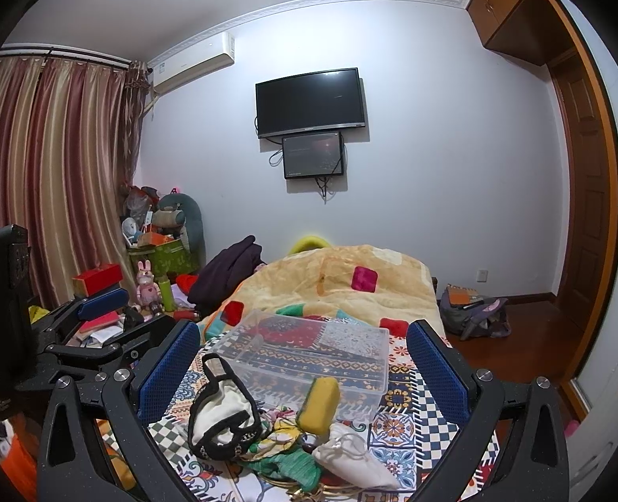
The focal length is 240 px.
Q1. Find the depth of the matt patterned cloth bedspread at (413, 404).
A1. The matt patterned cloth bedspread at (413, 404) lies at roughly 0.30 m from the camera.

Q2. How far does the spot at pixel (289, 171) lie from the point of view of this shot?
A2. The spot at pixel (289, 171) appears at a camera distance of 1.56 m.

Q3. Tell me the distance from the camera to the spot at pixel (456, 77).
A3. The estimated depth of the spot at pixel (456, 77) from the camera is 1.17 m.

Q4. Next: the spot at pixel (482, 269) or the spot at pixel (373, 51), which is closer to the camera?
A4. The nearer to the camera, of the spot at pixel (482, 269) and the spot at pixel (373, 51), is the spot at pixel (373, 51).

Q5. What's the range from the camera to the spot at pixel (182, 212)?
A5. Judging by eye, the spot at pixel (182, 212) is 1.74 m from the camera.

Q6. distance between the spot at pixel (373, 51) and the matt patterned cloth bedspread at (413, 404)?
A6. The estimated distance from the matt patterned cloth bedspread at (413, 404) to the spot at pixel (373, 51) is 1.93 m.

